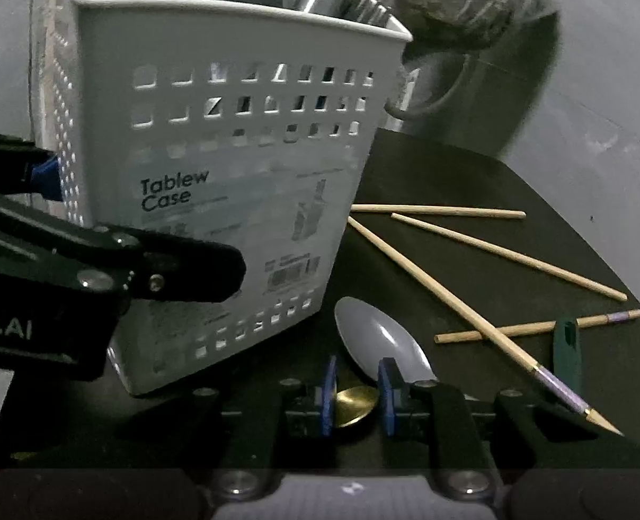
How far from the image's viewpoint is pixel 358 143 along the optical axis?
146mm

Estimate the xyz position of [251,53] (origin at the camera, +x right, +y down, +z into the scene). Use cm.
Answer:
(-1.9, -5.5, 9.3)

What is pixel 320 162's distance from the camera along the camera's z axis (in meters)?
0.139

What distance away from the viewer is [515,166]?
0.529m

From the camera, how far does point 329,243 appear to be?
173mm

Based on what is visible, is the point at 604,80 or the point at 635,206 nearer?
the point at 635,206

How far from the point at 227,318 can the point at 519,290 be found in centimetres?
21.6

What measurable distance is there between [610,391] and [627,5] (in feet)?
1.480

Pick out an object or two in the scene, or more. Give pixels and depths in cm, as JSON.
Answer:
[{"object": "spoon", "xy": [380, 334], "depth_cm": 17.9}]

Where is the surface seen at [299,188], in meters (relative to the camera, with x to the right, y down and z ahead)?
(-0.008, -0.025, 0.139)

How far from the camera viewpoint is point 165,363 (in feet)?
0.461

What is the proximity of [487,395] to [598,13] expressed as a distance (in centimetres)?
50.9

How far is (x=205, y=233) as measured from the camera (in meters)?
0.121

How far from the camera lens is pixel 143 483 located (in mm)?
51

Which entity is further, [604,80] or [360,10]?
[604,80]

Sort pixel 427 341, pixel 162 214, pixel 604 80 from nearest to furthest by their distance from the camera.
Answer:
pixel 162 214 < pixel 427 341 < pixel 604 80

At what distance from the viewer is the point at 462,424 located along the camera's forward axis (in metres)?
0.072

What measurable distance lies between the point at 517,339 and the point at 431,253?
9.1 cm
